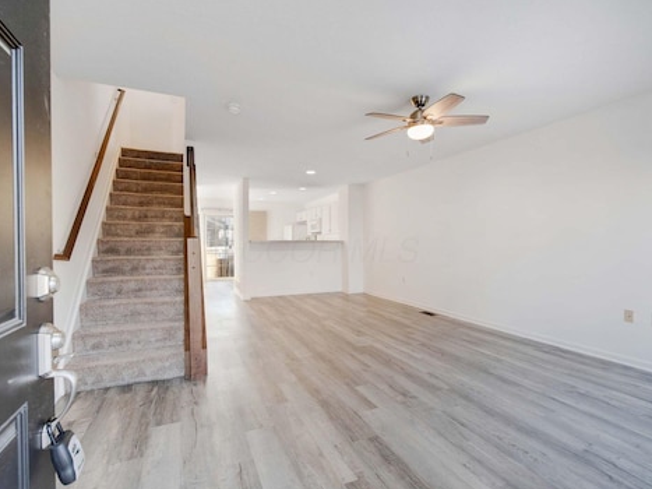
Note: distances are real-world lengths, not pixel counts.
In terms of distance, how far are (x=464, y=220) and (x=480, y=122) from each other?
6.57 feet

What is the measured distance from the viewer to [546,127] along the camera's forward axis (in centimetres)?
339

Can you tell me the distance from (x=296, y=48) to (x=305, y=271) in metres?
5.02

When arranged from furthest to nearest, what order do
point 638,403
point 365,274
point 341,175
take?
1. point 365,274
2. point 341,175
3. point 638,403

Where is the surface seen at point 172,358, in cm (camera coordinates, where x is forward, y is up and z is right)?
(259, -94, -127)

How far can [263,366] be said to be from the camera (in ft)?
9.30

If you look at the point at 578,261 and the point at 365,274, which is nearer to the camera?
the point at 578,261

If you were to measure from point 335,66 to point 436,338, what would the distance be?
297 cm

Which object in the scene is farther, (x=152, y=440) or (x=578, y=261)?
(x=578, y=261)

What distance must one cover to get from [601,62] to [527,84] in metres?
0.45

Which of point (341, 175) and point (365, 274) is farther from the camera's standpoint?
point (365, 274)

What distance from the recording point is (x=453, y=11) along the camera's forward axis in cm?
173

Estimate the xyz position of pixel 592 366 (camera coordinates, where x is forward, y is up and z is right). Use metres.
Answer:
(2.77, -1.10, 2.40)

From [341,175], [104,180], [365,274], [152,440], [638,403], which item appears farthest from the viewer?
[365,274]

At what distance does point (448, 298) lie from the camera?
4.65m

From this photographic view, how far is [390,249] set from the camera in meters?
6.04

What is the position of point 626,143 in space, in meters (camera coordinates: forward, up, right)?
(2.78, 0.90, 2.68)

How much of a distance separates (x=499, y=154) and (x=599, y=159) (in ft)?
3.59

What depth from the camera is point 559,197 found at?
10.8 feet

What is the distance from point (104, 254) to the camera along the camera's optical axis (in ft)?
10.4

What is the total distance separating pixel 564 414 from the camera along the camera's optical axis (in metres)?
2.03

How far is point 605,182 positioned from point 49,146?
12.9ft

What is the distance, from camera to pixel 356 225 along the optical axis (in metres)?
6.77
